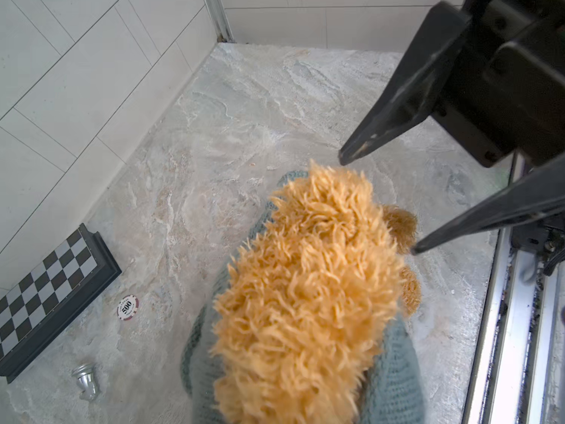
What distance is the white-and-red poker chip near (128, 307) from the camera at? 41.4 centimeters.
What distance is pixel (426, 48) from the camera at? 13.0 centimeters.
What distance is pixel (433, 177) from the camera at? 42.1 centimeters.
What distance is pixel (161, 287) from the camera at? 42.2 centimeters.
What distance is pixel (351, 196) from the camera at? 8.5 centimeters.
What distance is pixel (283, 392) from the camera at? 5.8 centimeters.
